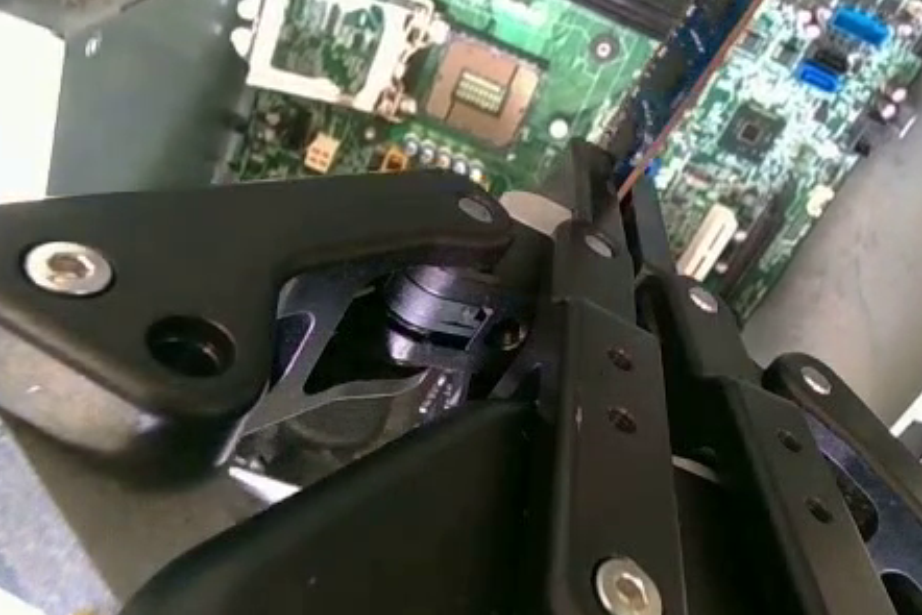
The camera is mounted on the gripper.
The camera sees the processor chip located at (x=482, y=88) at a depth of 0.342 m.
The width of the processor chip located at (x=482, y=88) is 0.040 m.
